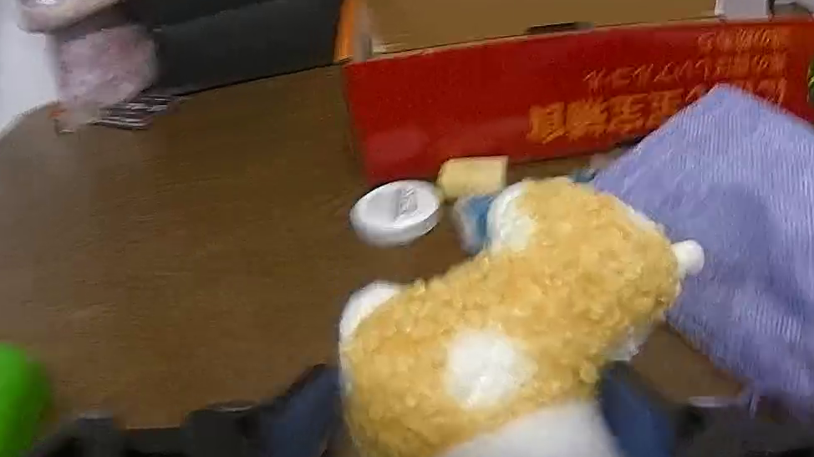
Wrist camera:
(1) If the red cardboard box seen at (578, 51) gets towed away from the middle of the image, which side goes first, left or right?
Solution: right
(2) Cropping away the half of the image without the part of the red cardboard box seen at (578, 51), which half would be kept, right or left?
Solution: right
